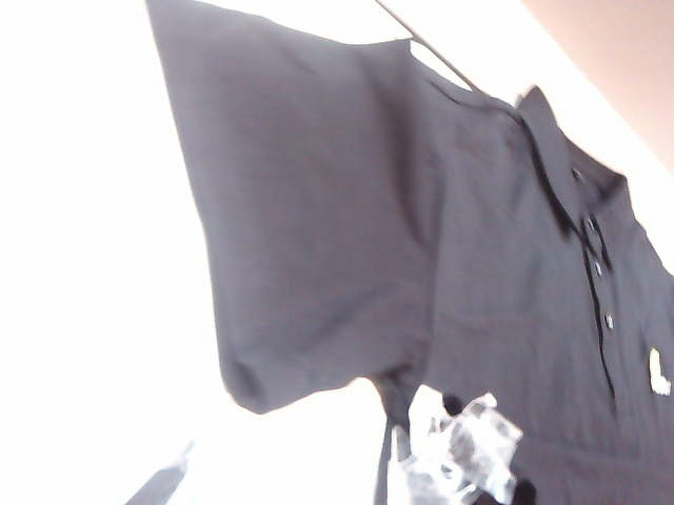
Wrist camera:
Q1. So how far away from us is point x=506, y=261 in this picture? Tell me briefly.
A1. The distance between the lens and point x=506, y=261 is 29.9 centimeters.

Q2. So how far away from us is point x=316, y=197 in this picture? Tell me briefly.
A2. The distance between the lens and point x=316, y=197 is 20.7 centimeters.

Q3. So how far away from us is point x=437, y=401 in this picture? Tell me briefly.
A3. The distance between the lens and point x=437, y=401 is 22.0 centimeters.

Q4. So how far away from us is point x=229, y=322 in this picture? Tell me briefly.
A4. The distance between the lens and point x=229, y=322 is 16.1 centimeters.

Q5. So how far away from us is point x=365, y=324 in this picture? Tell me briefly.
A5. The distance between the lens and point x=365, y=324 is 20.4 centimeters.

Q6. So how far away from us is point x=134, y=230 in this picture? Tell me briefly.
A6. The distance between the lens and point x=134, y=230 is 14.9 centimeters.

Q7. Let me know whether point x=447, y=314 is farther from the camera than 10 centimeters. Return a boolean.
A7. true

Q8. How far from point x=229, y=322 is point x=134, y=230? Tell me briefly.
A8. Measured in 3D, the distance from point x=134, y=230 to point x=229, y=322 is 4.2 centimeters.

